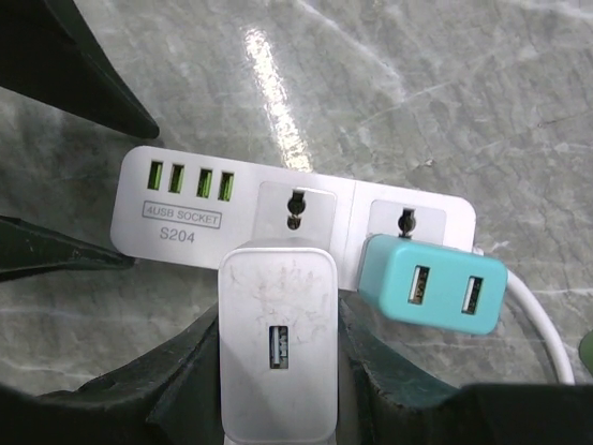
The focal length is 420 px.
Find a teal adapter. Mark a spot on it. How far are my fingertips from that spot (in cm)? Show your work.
Where the fingertips would meet: pixel (281, 307), depth ~ 14.9 cm
Teal adapter: pixel (420, 283), depth ~ 15.1 cm
Ahead = object depth - fingertip depth = 15.1 - 14.9 = 0.2 cm
Right of the fingertips ~ 5.0 cm
Down from the fingertips ~ -0.8 cm
Total distance = sqrt(ahead**2 + right**2 + down**2) = sqrt(0.2**2 + 5.0**2 + (-0.8)**2) = 5.1 cm
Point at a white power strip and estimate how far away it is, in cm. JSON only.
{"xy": [187, 208], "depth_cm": 18.3}
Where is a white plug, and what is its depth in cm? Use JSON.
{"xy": [278, 283], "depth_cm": 11.1}
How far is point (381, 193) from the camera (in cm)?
18.6
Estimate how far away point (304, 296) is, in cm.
11.1
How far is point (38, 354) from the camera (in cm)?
20.8
